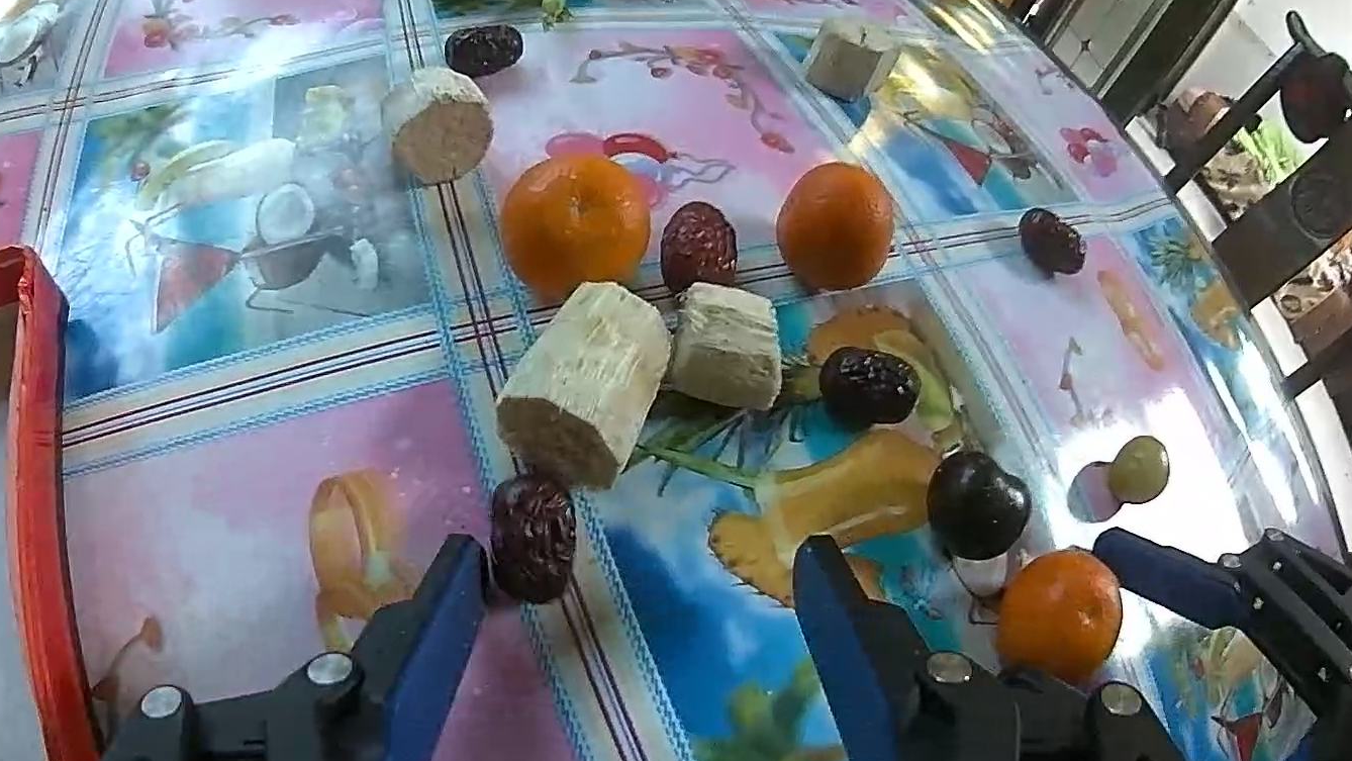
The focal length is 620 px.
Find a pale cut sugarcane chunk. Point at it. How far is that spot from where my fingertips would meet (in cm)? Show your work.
Where the fingertips would meet: at (641, 545), depth ≈ 13.1 cm
Pale cut sugarcane chunk: at (574, 404), depth ≈ 11.2 cm
Forward = object depth - fingertip depth = 11.2 - 13.1 = -1.9 cm
Right of the fingertips ≈ -1.2 cm
Down from the fingertips ≈ -3.1 cm
Straight-line distance = √(forward² + right² + down²) = √((-1.9)² + (-1.2)² + (-3.1)²) = 3.8 cm
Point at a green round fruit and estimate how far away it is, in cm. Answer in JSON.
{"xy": [1141, 468], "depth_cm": 14.9}
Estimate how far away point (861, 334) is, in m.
0.169
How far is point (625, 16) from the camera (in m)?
0.227
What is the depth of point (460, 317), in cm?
14.4
